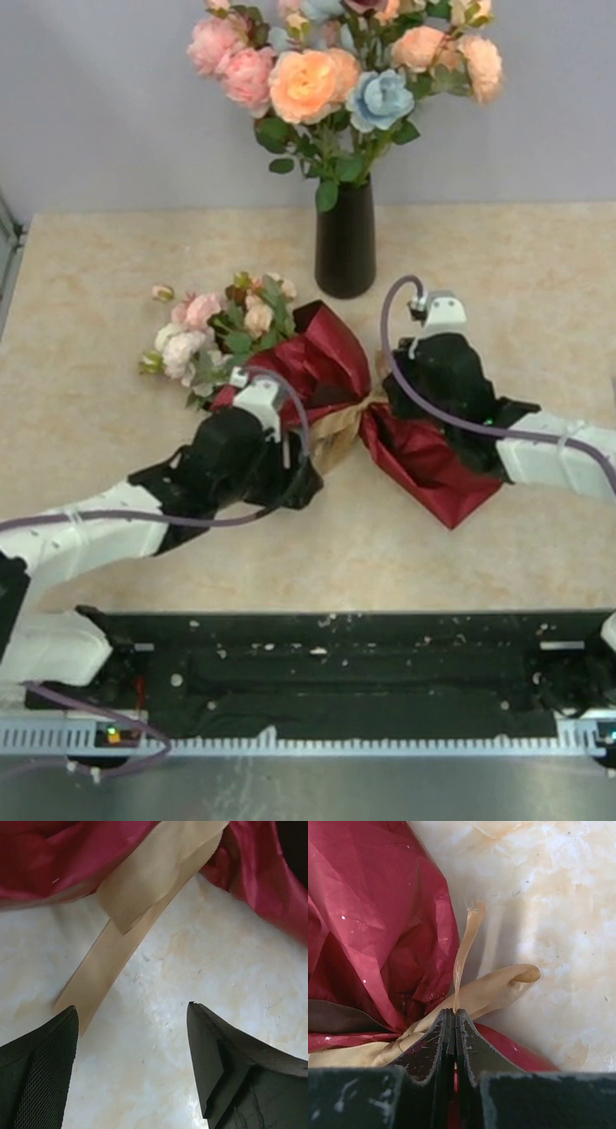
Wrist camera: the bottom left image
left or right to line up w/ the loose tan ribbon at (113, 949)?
The lateral correction needed for the loose tan ribbon at (113, 949) is to the left.
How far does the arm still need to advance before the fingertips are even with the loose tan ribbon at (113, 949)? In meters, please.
Depth-wise, along the approach, the loose tan ribbon at (113, 949) lies in front of the fingers by 0.06 m.
